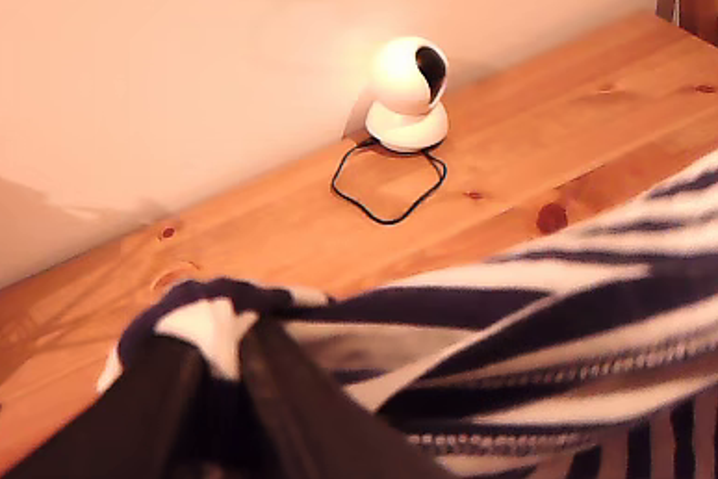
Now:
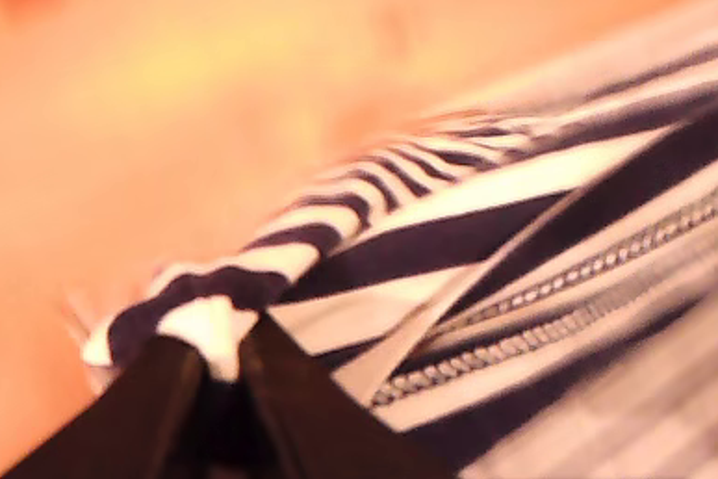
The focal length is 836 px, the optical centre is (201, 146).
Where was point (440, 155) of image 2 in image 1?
out of view
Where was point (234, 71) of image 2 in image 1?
hidden
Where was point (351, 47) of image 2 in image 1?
hidden
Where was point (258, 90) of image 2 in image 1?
hidden
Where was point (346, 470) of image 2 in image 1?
on the gripper
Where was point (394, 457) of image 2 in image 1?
on the gripper
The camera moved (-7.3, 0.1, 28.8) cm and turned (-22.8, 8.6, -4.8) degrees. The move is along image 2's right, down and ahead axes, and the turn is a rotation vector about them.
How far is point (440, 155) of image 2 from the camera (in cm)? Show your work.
Same point in image 1: out of view, so can't triangulate
Depth ≈ 40.0 cm
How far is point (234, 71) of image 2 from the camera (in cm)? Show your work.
Same point in image 1: hidden, so can't triangulate
Depth ≈ 43.7 cm
